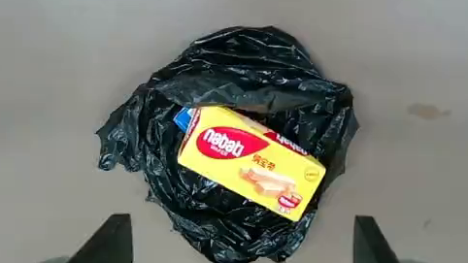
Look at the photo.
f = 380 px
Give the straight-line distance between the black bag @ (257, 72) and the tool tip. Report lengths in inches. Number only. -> 17
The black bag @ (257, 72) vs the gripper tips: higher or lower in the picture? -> higher
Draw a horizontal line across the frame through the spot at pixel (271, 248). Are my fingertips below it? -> no
